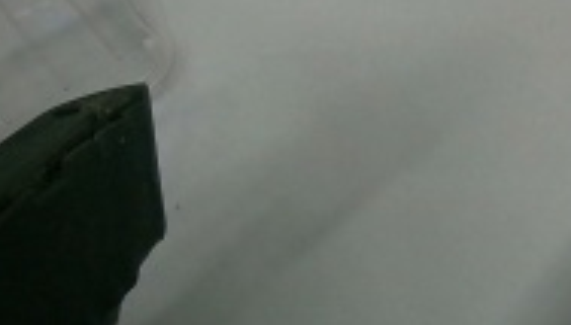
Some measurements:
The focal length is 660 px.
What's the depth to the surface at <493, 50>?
130 millimetres

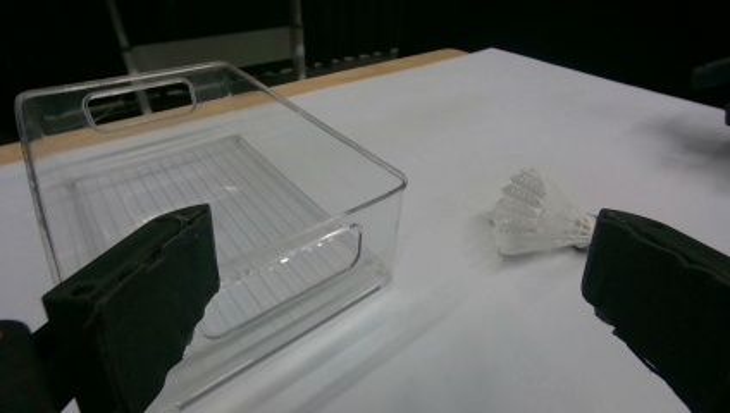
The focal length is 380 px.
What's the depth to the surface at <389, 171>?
207 millimetres

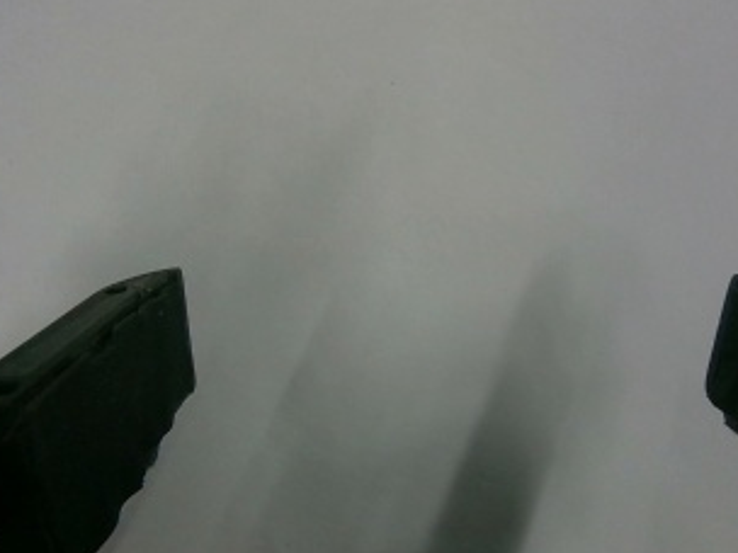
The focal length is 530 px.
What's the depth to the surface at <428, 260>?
144 millimetres

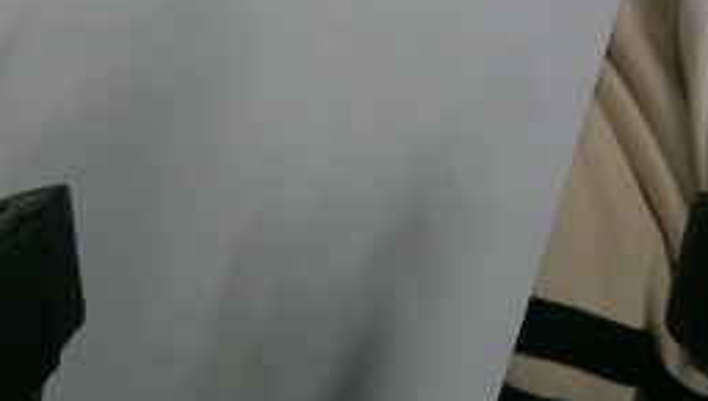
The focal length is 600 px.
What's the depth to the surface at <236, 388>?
144 millimetres

